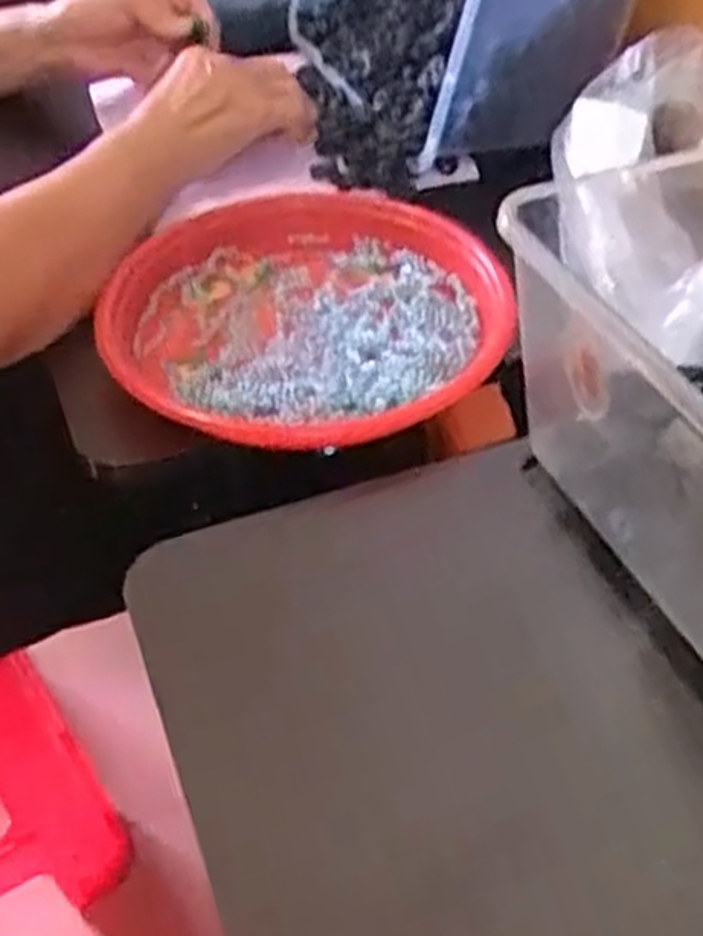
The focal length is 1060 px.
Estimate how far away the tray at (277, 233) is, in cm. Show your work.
Edges: (93, 338), (514, 296)
Actual span ≈ 25.6 cm
Apparent span = √((514 - 93)² + (338 - 296)²) = 423 px
Depth = focal length × actual span / apparent span = 1060 × 25.6 / 423 = 64.2 cm
